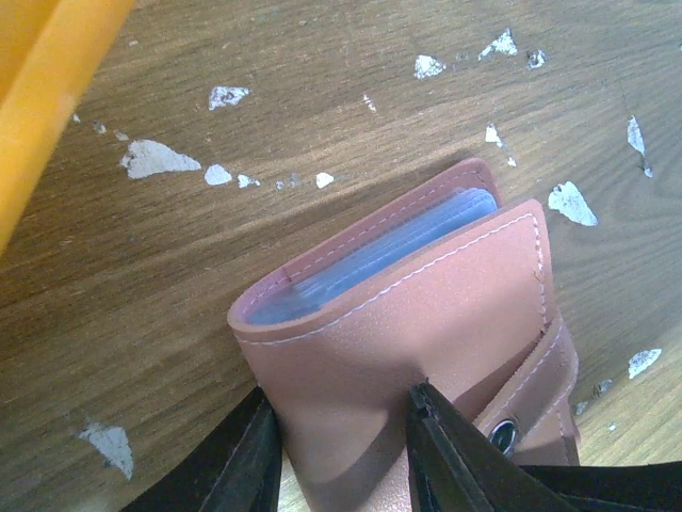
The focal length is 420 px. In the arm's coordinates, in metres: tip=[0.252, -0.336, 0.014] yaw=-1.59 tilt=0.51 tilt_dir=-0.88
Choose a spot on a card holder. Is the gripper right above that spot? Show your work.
Card holder: pixel (460, 315)
Going straight down, the gripper lands at: (342, 410)
Gap right in the image ~ 0.024 m
Gap up in the image ~ 0.021 m
Image right, in the arm's axes = (cos(yaw), sin(yaw)) = (cos(-1.59), sin(-1.59)) = (-0.019, -1.000)
Image up, in the arm's axes = (-sin(yaw), cos(yaw)) = (1.000, -0.019)
Move = gap right * image right + gap up * image up = 0.024 * (-0.019, -1.000) + 0.021 * (1.000, -0.019) = (0.021, -0.024) m
Goal = tip + move = (0.252, -0.336) + (0.021, -0.024) = (0.273, -0.360) m
Distance to move = sqrt(0.021**2 + (-0.024)**2) = 0.032 m
Lined up (within 0.02 m)? 0.032 >= 0.02, so no
